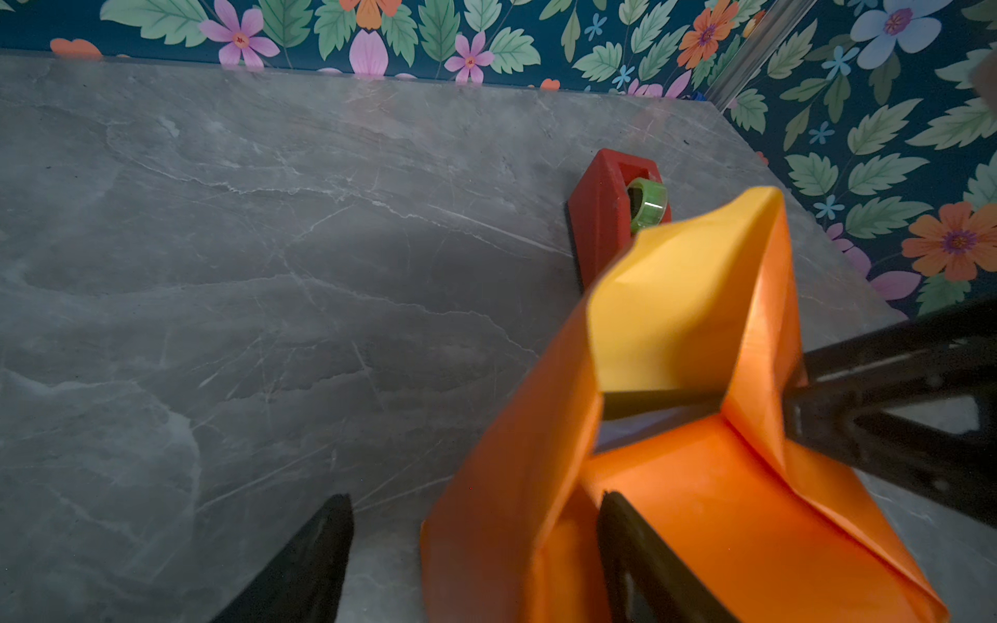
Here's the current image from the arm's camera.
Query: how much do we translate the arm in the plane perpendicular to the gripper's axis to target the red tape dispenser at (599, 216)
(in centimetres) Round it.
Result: 10 to the right / 2 up
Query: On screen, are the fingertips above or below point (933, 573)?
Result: above
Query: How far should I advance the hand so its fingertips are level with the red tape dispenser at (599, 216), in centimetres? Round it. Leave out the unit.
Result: 24
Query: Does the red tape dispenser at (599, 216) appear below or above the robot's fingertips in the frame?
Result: above
